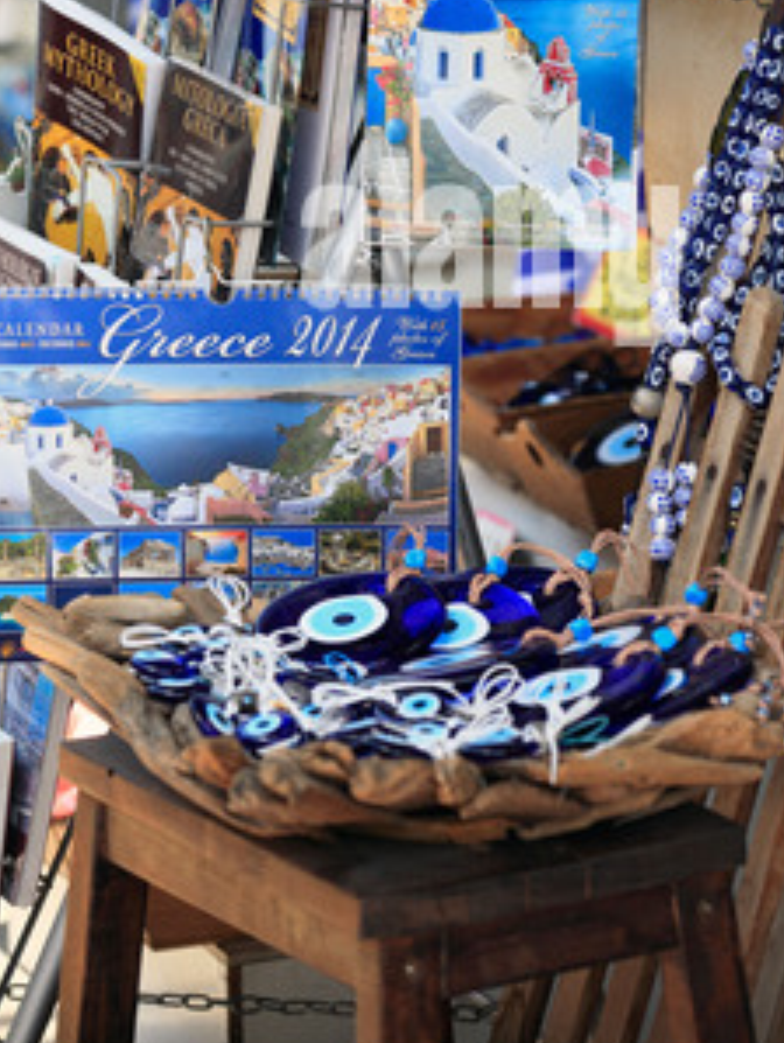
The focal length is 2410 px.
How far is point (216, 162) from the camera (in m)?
2.43
